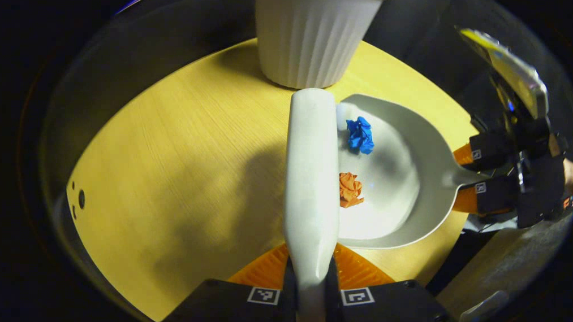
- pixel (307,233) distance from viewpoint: 9.3 centimetres.
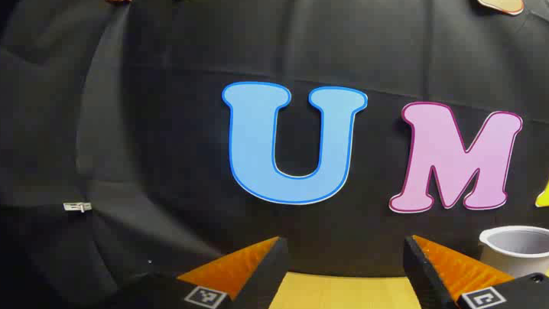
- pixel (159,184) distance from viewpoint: 62.2 centimetres.
